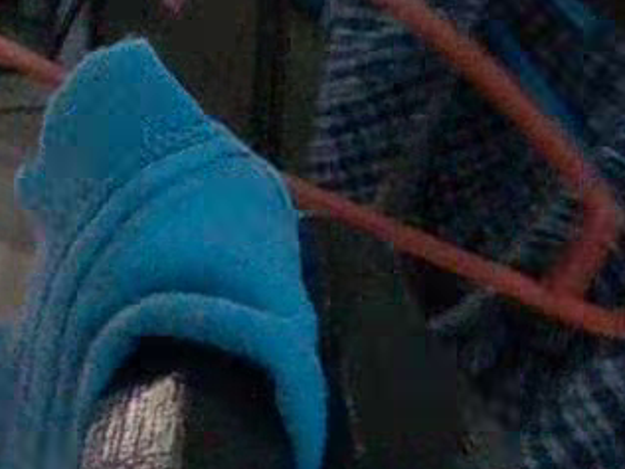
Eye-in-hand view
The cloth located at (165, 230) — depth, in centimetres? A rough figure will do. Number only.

7

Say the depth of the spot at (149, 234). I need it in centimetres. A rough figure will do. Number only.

7

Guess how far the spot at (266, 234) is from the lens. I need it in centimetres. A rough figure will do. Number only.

8

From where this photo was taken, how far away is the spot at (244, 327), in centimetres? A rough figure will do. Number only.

6

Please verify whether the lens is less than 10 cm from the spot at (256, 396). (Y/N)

Y

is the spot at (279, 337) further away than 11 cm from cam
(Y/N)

N

